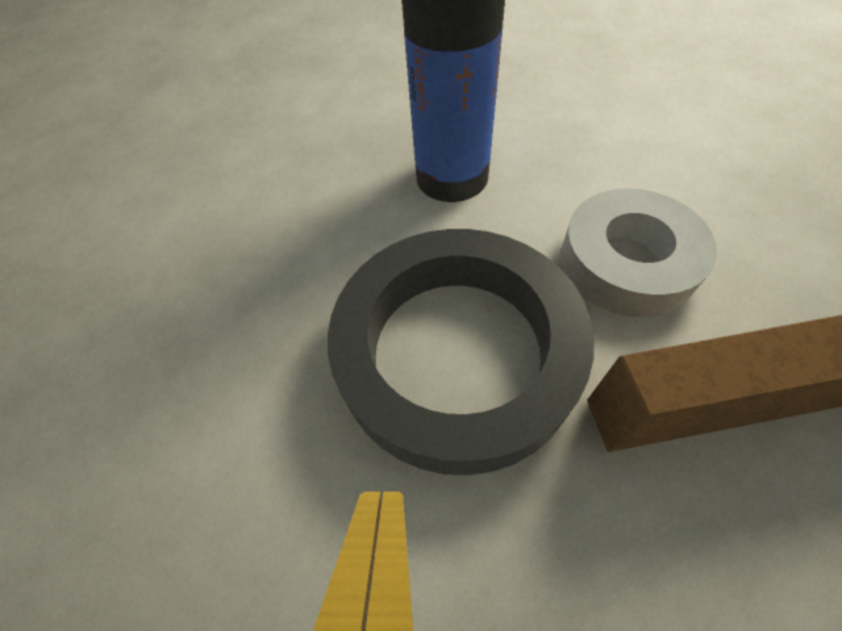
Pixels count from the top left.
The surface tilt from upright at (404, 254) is 90 deg.
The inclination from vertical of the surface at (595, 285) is 0 deg.
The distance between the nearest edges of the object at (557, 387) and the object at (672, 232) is 0.014m.
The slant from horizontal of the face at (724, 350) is 0 deg.
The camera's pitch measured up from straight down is 32 deg.
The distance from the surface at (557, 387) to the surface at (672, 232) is 0.106m.
